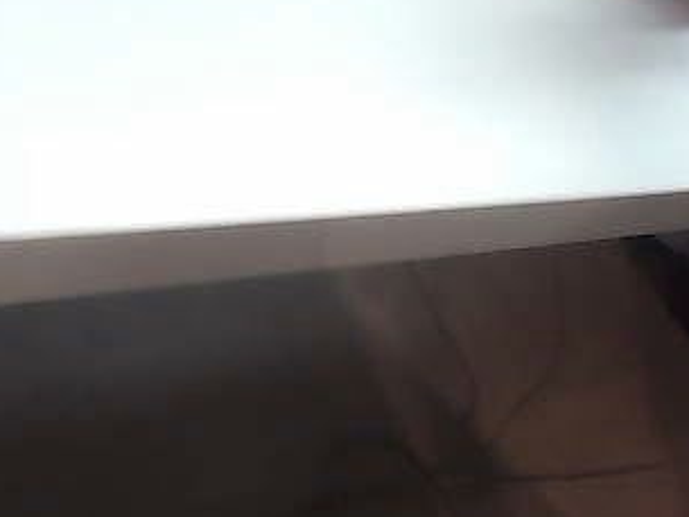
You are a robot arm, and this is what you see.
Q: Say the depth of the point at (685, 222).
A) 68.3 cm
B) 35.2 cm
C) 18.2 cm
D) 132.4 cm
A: B
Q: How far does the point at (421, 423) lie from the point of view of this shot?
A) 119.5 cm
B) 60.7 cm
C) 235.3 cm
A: A
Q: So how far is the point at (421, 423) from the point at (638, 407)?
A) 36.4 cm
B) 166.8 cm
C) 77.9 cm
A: A
